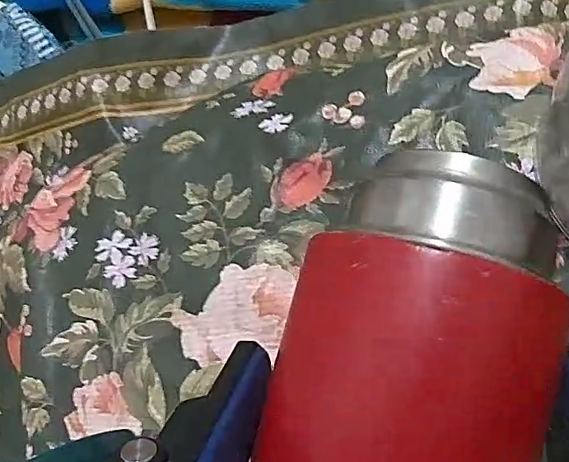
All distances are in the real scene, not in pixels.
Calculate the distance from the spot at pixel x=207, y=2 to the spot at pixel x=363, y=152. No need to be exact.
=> 26 centimetres.
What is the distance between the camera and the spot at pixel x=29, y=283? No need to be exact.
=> 20 centimetres.
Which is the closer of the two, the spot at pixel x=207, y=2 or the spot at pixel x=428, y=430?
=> The spot at pixel x=428, y=430.
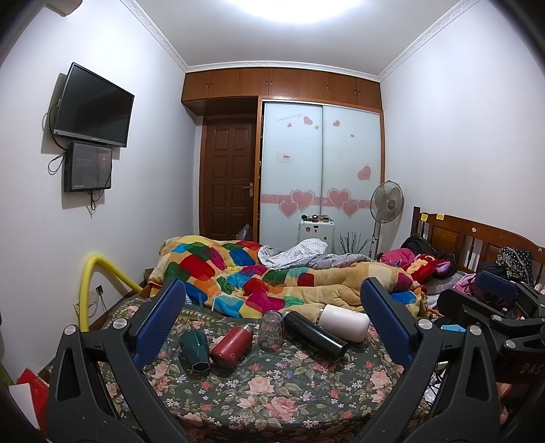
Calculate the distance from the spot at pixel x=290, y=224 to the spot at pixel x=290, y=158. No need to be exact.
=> 76 centimetres.
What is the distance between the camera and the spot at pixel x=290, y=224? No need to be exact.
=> 245 centimetres.
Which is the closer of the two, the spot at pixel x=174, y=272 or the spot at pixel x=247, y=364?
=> The spot at pixel x=247, y=364.
